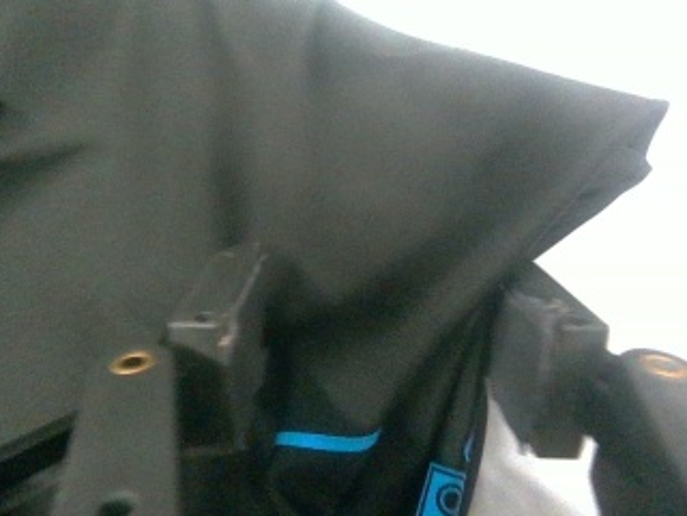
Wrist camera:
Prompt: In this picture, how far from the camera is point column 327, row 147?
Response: Approx. 0.108 m

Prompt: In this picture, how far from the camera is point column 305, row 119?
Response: Approx. 0.114 m

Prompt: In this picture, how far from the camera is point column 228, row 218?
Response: Approx. 0.119 m

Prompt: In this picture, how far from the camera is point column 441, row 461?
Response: Approx. 0.086 m

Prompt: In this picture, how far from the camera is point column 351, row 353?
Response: Approx. 0.094 m

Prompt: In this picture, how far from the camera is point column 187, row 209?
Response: Approx. 0.125 m

